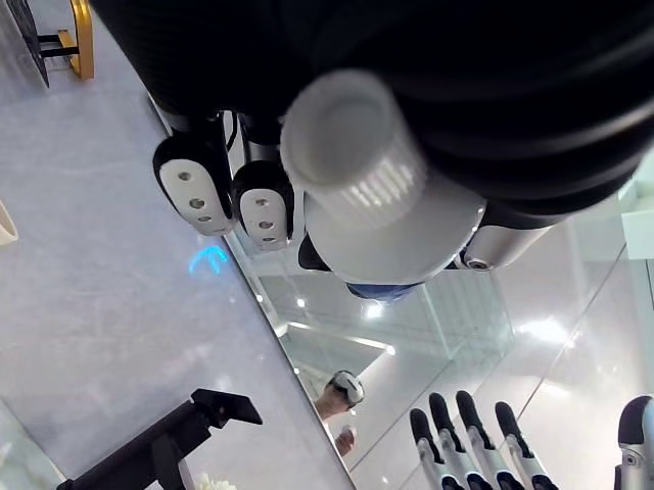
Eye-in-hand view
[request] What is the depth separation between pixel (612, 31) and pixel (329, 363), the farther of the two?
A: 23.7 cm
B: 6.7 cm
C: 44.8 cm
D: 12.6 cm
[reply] C
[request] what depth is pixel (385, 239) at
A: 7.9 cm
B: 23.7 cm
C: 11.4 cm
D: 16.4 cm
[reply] A
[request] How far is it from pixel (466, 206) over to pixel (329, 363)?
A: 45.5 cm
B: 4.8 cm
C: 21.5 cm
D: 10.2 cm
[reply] A
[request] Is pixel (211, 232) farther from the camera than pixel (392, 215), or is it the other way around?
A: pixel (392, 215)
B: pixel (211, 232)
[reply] B
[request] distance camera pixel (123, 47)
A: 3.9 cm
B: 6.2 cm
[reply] B
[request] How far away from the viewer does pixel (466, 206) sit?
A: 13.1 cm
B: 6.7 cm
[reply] B
